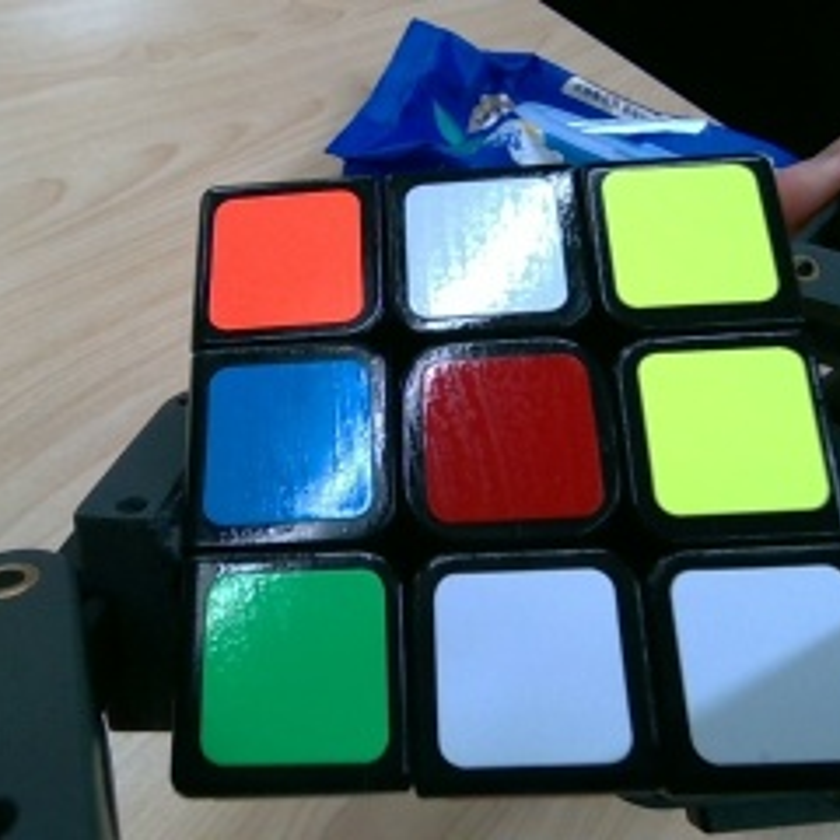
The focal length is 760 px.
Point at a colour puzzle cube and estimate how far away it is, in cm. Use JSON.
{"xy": [526, 593], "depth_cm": 6.9}
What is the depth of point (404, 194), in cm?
8.1
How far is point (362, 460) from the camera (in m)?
0.073
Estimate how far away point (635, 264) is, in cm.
7.6
